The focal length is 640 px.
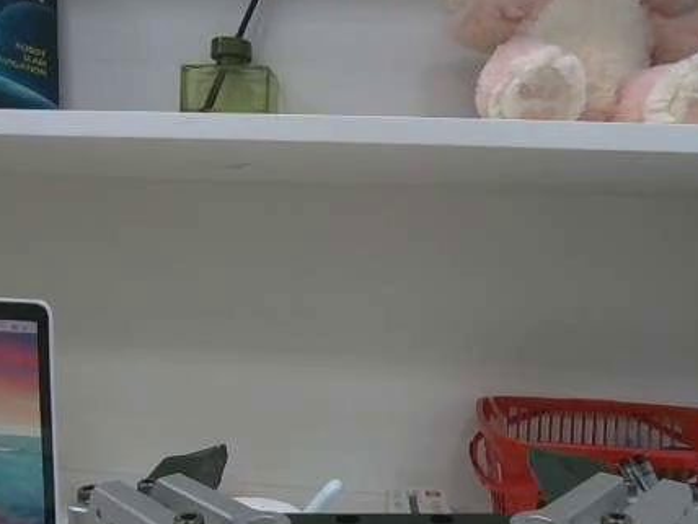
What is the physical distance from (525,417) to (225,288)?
1.121 feet

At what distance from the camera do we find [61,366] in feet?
2.293

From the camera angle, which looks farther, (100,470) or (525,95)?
(100,470)

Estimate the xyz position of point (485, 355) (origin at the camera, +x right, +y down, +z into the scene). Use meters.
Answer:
(0.142, 0.097, 0.659)

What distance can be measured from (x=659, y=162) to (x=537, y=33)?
0.525 feet

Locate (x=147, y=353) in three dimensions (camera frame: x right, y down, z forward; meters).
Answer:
(-0.220, 0.100, 0.692)

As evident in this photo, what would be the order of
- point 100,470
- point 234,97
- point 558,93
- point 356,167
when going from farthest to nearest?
1. point 100,470
2. point 234,97
3. point 356,167
4. point 558,93

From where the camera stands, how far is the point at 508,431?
2.089ft

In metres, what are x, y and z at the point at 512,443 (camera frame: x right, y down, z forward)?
(0.126, 0.139, 0.480)

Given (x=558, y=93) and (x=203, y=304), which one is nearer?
(x=558, y=93)

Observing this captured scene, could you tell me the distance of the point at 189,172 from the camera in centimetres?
62.4

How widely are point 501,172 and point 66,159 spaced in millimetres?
380

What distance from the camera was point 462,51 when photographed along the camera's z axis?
65.7 centimetres

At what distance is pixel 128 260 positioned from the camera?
694mm

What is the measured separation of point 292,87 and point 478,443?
417 mm

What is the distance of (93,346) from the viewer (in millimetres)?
698

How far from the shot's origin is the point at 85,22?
27.29 inches

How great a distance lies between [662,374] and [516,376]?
149 millimetres

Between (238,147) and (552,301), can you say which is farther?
(552,301)

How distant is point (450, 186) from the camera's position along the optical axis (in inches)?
25.64

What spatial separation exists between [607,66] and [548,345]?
0.912 feet

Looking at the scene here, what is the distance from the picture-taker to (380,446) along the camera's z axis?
0.667 m

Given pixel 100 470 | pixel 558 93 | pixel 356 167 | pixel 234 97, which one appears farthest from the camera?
pixel 100 470
